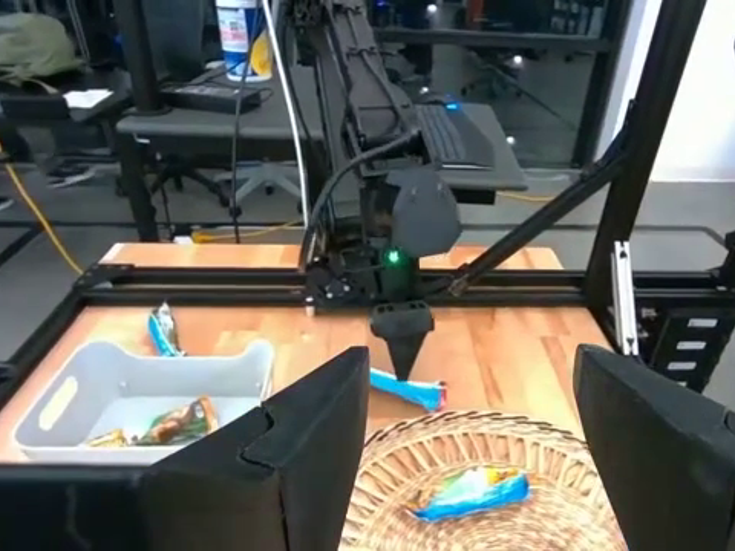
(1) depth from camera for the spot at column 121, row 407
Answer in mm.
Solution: 545 mm from the camera.
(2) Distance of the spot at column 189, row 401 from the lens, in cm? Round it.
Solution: Its depth is about 56 cm.
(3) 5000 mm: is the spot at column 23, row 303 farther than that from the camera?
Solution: No.
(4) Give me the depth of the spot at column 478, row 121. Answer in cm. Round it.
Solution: Roughly 127 cm.
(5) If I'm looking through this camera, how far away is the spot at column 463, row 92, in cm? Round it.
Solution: It's about 339 cm away.
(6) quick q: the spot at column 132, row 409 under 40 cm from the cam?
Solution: No.
